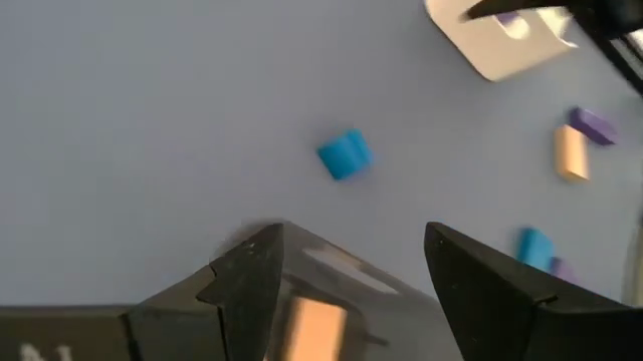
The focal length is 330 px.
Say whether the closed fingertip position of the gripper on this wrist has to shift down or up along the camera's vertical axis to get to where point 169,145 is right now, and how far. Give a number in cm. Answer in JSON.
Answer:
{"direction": "up", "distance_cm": 4.3}

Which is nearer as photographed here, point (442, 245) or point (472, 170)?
point (442, 245)

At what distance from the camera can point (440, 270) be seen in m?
0.09

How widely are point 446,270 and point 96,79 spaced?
0.709 ft

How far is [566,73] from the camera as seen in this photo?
43.6cm

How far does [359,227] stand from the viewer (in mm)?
248

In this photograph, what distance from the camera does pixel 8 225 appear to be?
16.1cm

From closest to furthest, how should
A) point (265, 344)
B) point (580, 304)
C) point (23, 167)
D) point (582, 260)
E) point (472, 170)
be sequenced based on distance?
1. point (580, 304)
2. point (265, 344)
3. point (23, 167)
4. point (472, 170)
5. point (582, 260)

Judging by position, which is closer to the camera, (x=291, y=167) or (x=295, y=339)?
(x=295, y=339)

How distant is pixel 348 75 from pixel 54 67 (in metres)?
0.20

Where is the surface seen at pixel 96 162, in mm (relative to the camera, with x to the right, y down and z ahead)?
(-129, -12, 183)

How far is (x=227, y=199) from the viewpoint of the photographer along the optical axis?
21.0 centimetres

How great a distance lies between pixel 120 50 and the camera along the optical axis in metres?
0.20

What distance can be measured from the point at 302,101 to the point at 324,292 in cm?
14.2

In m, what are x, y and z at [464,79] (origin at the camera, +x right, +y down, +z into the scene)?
(0.148, -0.110, 0.342)

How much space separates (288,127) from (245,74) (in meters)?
0.05

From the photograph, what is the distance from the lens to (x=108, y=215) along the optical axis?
0.590 feet

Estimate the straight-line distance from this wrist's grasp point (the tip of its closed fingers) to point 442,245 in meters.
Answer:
0.03

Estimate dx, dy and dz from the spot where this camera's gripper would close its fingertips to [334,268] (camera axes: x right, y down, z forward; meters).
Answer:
(-0.003, 0.041, 0.122)

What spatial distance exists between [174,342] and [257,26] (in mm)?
251

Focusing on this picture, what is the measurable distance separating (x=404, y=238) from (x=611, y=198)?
33.7 cm

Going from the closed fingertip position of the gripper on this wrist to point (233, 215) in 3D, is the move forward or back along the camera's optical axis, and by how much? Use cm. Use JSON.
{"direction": "forward", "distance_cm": 10.0}

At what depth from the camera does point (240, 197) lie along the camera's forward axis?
0.703 ft

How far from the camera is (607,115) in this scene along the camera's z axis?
1.499 ft

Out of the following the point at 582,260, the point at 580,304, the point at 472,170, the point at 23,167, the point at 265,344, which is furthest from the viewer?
the point at 582,260

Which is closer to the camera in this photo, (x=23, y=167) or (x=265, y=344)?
(x=265, y=344)

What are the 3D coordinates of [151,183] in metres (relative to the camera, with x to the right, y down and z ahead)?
(-0.103, 0.000, 0.193)
